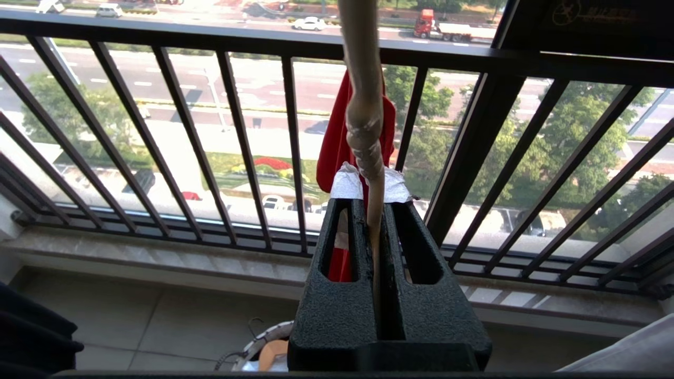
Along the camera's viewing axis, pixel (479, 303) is 1.149 m out.
